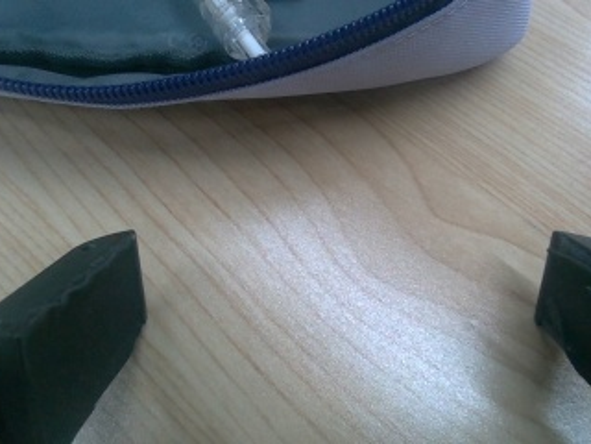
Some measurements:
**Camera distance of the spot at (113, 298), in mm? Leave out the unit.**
68

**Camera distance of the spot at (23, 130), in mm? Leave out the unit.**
123

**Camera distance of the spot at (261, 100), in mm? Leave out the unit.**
126

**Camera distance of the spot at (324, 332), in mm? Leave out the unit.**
95

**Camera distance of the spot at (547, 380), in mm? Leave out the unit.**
89

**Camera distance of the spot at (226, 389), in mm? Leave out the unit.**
90

